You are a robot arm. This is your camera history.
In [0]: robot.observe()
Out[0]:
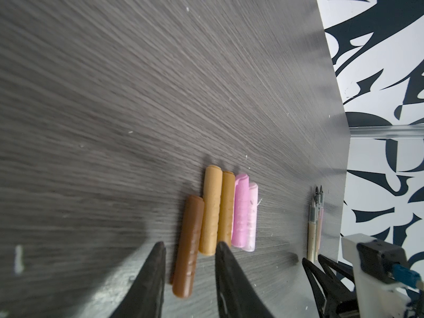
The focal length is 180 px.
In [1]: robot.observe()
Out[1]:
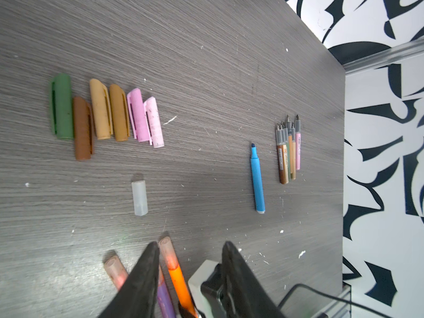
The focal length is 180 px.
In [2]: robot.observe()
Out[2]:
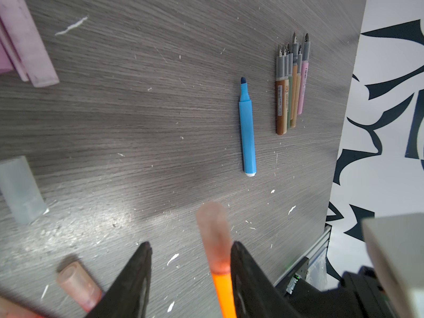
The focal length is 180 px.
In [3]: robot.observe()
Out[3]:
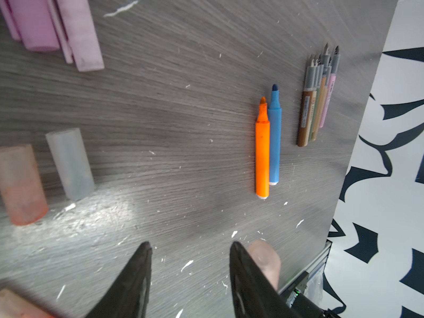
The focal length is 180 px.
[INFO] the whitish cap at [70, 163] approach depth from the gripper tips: 24 mm.
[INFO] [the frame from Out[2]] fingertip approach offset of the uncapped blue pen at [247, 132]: 151 mm.
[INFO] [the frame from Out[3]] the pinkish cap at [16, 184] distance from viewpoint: 86 mm.
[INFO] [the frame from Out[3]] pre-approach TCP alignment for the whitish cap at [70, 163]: 65 mm to the left, 38 mm up.
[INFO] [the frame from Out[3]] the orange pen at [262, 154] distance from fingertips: 156 mm.
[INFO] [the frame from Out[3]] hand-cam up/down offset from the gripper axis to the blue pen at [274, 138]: 4 mm up.
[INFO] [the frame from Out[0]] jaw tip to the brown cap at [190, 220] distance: 21 mm.
